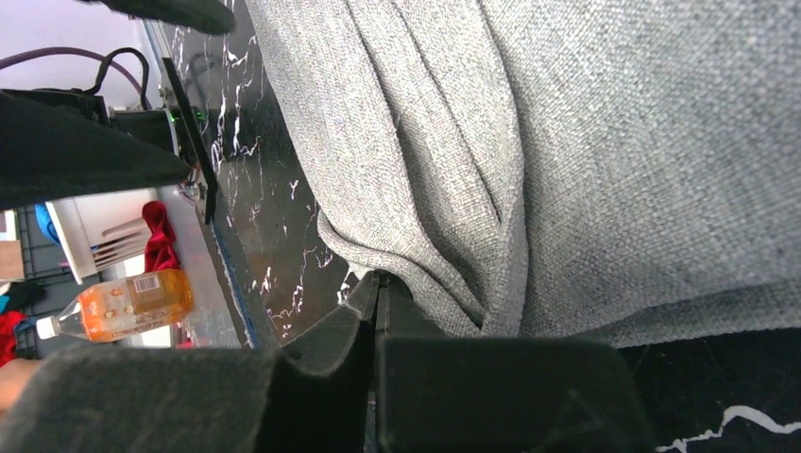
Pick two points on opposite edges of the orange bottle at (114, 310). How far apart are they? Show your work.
True span: about 9.0 cm
Edges: (107, 282), (121, 338)
Span in pixels = sqrt((121 - 107)^2 + (338 - 282)^2) = 58 px
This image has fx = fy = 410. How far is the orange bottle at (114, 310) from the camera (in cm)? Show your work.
Distance = focal length * true span / span in pixels = 410 * 9.0 / 58 = 63.6 cm
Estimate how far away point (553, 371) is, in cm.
3.2
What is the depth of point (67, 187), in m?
0.141
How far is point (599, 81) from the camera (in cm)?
8.4
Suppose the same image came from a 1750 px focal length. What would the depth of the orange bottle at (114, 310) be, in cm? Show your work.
Distance = focal length * true span / span in pixels = 1750 * 9.0 / 58 = 271.6 cm
